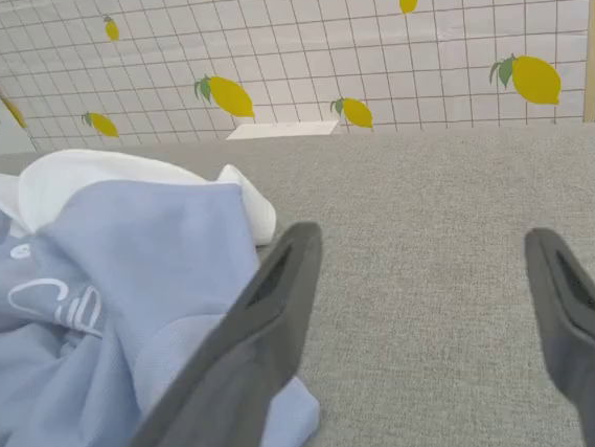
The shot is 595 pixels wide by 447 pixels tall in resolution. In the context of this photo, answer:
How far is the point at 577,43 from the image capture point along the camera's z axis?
2.448ft

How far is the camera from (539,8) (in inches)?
29.10

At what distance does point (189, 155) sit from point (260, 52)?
1.845 ft

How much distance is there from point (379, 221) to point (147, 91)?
0.928 m

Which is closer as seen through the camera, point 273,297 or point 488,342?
point 273,297

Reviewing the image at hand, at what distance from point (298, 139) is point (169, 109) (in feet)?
2.475

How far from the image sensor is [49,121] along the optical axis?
129.0 cm

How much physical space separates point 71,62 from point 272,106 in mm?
441

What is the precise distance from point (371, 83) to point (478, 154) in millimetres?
607

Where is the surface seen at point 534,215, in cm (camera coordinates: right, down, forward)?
(13.7, -0.4, 28.0)

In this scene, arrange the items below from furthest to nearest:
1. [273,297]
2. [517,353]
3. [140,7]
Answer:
[140,7]
[517,353]
[273,297]

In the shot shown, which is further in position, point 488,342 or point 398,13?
point 398,13

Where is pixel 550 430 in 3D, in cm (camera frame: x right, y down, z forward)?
(9.4, 7.8, 18.2)

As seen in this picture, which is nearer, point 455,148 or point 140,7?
point 455,148

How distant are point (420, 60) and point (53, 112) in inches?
33.53

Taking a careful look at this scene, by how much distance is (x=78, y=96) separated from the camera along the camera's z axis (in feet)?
3.970

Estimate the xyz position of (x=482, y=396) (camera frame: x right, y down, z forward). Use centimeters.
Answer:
(7.4, 7.0, 20.2)

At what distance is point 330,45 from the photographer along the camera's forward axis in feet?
3.003

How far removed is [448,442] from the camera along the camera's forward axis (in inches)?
7.61

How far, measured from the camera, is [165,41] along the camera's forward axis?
1.037 meters

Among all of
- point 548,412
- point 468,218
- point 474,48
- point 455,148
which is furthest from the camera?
point 474,48

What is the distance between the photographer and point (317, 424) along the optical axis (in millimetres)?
217

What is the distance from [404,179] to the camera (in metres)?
0.351
